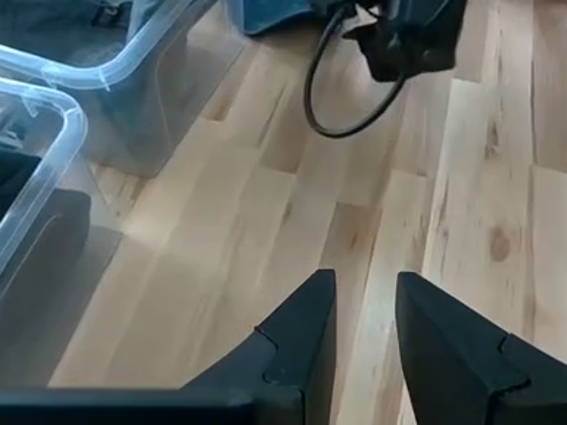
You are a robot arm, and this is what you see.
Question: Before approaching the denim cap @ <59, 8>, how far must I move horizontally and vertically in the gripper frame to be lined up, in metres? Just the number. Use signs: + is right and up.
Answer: -0.251, 0.083

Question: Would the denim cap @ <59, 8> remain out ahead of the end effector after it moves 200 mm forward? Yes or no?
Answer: Yes.

